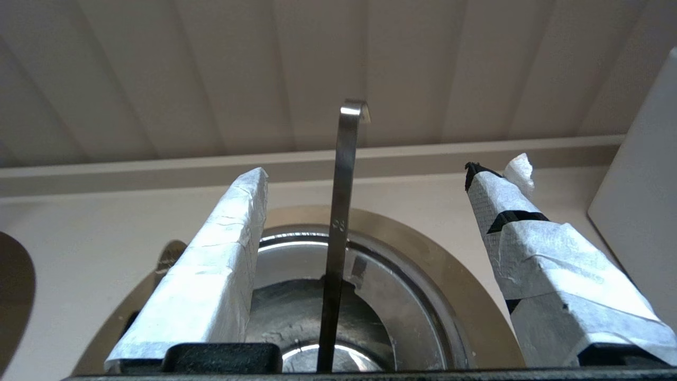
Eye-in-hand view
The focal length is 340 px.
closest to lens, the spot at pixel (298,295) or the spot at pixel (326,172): the spot at pixel (298,295)
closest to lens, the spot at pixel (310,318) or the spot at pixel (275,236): the spot at pixel (310,318)
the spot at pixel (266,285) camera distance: 25.4 centimetres
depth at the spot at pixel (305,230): 28.3 centimetres
